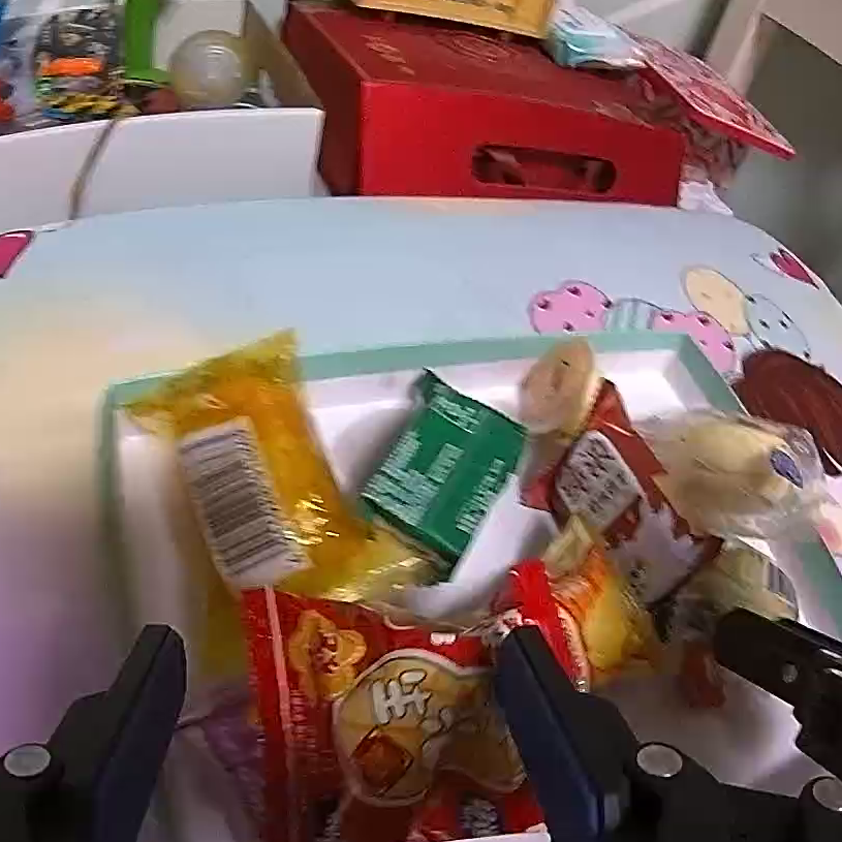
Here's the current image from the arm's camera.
Before I do anything, I need to know how wide the green snack packet at (457, 453) is. (Unit: centimetres) Leave out the unit. -> 4.1
Distance of the green snack packet at (457, 453) from the lens? (Unit: centimetres) Leave out the unit. -> 23.3
Taking depth into account, what's the distance between the red snack packet at (600, 480) and the green snack packet at (457, 453)? (Unit: centimetres) Leave out the unit. -> 5.7
